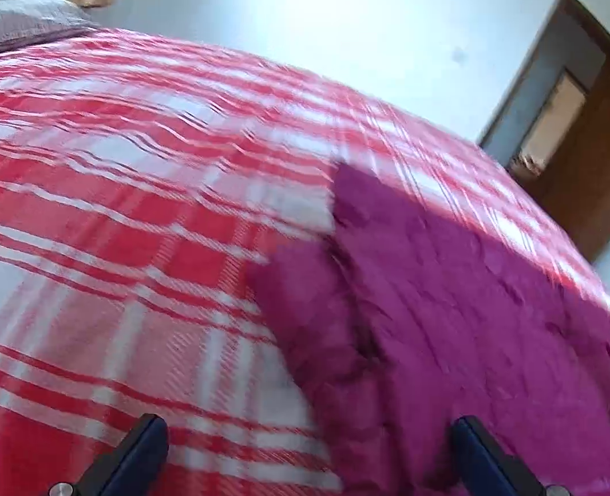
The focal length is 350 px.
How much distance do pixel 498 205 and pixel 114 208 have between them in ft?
1.93

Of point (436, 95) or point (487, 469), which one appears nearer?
point (487, 469)

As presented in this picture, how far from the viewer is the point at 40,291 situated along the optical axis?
0.434 feet

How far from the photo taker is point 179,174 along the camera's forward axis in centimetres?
25.0

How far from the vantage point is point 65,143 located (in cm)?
23.0

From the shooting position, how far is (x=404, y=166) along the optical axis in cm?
46.8

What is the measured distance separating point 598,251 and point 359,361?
2527mm

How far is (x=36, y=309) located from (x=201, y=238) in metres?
0.10

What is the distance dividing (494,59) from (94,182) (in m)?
2.46

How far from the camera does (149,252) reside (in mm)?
180

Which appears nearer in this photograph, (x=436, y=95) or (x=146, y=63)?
(x=146, y=63)

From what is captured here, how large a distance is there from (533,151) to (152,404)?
4701mm

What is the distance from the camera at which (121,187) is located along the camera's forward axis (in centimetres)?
21.4

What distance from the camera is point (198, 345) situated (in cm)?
14.6

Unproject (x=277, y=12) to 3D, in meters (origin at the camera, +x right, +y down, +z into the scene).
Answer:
(-0.154, -1.379, 1.706)

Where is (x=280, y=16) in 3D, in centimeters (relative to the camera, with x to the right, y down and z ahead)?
(-14.1, -135.7, 172.1)

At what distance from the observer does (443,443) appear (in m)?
0.10

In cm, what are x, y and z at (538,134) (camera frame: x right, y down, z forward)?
(280.7, -154.1, 351.3)

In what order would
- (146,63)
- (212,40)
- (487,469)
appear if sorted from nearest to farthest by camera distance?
1. (487,469)
2. (146,63)
3. (212,40)

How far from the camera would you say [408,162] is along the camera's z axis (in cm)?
49.4

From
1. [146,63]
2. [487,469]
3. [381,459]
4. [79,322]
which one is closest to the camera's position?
[487,469]

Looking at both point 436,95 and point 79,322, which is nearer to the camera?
point 79,322

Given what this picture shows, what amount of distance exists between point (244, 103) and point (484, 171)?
0.65m
